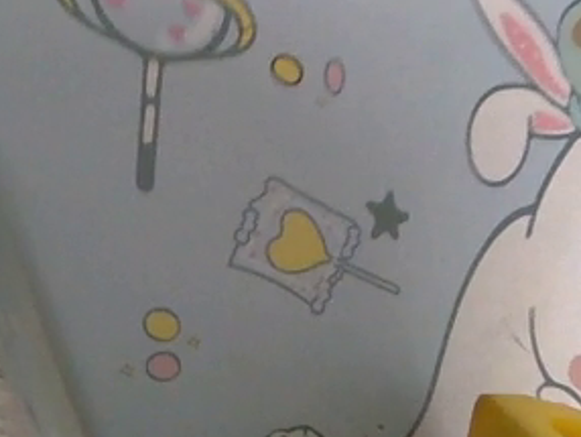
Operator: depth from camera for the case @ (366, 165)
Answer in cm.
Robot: 9.6cm.
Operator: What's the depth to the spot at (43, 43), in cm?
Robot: 7.6cm.
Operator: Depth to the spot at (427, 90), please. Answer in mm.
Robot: 100mm.
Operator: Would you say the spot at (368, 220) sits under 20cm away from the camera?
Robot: Yes.
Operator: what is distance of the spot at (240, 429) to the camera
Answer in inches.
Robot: 3.5in.
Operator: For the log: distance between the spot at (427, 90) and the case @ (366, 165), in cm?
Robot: 1.3cm.
